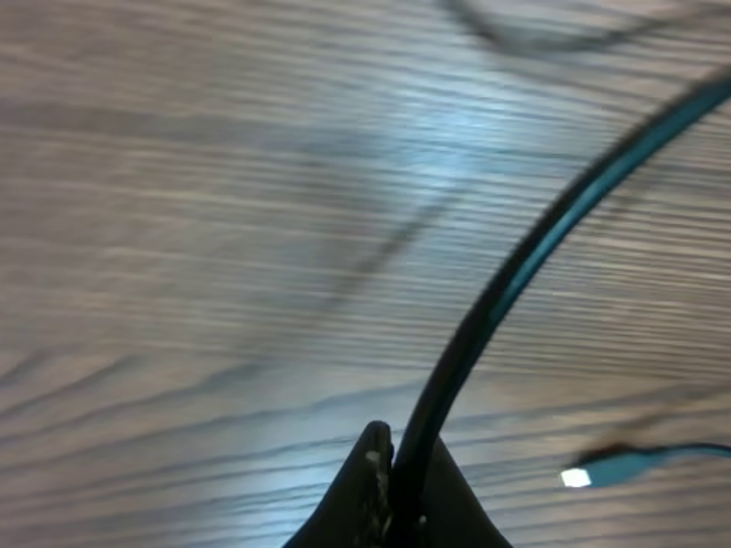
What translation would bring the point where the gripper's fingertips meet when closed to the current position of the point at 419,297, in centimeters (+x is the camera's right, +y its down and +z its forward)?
(1.4, -2.5, 10.0)

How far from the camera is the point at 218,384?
0.651 ft

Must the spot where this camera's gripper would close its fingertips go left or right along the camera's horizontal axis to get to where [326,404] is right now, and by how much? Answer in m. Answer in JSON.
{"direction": "left", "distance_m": 0.022}

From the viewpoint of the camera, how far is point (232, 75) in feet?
0.613

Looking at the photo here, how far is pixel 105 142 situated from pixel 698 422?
0.263 metres

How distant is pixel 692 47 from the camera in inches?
7.26

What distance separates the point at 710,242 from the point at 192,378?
0.216 m

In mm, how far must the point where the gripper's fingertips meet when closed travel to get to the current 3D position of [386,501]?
25

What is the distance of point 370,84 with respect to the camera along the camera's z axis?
0.612 feet

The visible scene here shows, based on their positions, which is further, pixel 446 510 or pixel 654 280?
pixel 654 280

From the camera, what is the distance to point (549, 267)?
0.193 m

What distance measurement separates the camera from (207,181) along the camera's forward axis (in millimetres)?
191

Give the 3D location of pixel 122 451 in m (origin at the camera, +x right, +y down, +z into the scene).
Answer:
(-0.094, 0.069, 0.201)

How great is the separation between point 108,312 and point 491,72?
0.564ft

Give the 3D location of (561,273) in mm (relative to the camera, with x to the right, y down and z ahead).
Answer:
(79, 0, 193)

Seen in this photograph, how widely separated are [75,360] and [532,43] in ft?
0.698

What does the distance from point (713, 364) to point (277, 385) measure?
7.17 inches

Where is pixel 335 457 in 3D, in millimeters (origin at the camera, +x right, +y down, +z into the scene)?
(-12, 74, 201)

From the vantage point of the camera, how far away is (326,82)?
0.613 feet

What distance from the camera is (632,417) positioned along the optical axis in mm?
200

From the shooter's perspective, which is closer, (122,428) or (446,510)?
(446,510)

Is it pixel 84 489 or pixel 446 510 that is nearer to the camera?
pixel 446 510

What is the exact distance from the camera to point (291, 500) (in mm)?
203

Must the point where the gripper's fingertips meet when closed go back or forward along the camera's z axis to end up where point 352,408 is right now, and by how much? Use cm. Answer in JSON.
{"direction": "forward", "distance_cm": 10.4}

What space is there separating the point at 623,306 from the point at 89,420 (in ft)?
0.712
